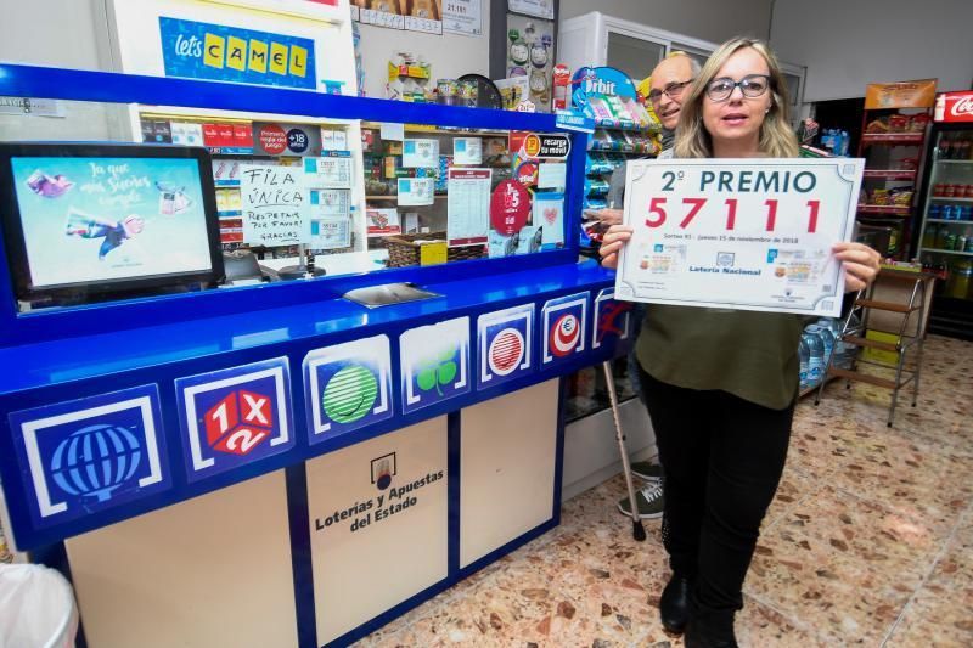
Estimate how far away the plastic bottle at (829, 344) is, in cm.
413.3
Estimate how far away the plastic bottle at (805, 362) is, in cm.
412.5
